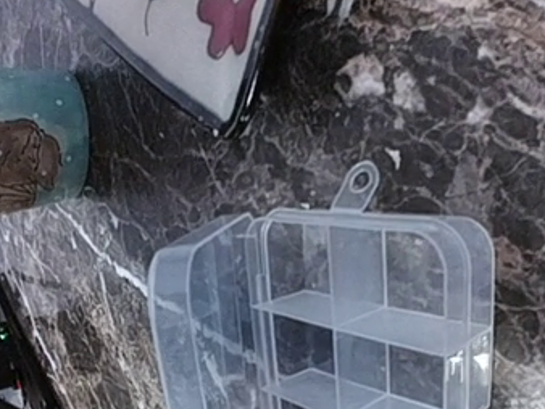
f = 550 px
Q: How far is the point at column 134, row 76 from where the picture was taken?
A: About 9.2 in from the camera.
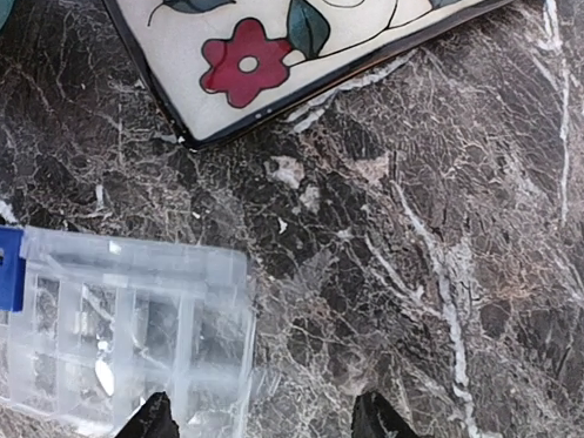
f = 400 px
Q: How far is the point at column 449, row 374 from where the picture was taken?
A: About 6.2 in from the camera.
